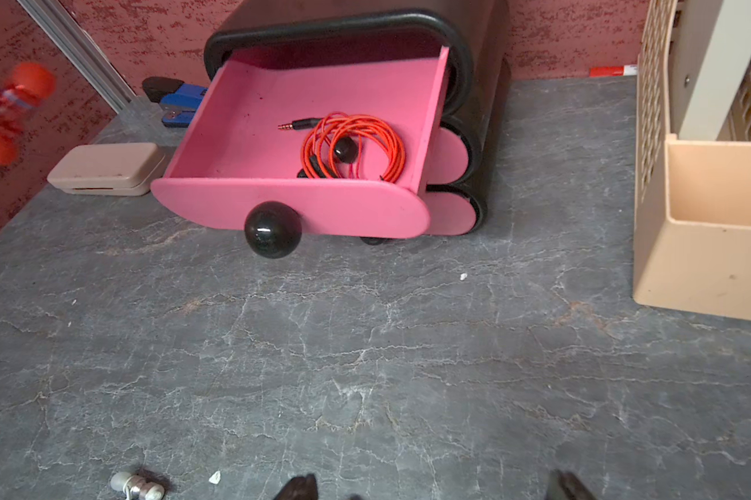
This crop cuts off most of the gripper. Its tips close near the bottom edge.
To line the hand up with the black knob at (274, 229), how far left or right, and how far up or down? Left by 8.3 cm and up by 1.6 cm
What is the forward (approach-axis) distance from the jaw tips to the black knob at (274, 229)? ~13.5 cm
